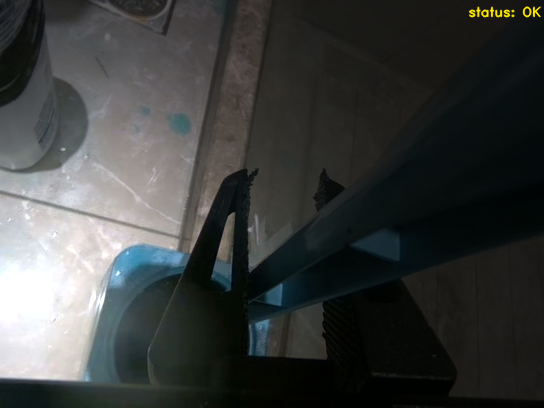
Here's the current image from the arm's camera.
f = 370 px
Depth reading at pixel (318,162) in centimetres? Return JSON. {"value_cm": 50.8}
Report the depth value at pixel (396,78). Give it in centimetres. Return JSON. {"value_cm": 63.0}
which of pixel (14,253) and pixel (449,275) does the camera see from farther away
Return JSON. {"value": "pixel (449,275)"}
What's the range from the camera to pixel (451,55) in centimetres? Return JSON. {"value_cm": 59.0}
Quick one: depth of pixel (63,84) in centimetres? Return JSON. {"value_cm": 38.5}
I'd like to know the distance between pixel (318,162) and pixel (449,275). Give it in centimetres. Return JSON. {"value_cm": 26.2}
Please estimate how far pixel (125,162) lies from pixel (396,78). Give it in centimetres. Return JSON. {"value_cm": 47.3}
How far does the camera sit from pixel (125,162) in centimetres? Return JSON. {"value_cm": 39.9}
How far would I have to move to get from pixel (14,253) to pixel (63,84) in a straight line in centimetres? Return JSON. {"value_cm": 18.9}
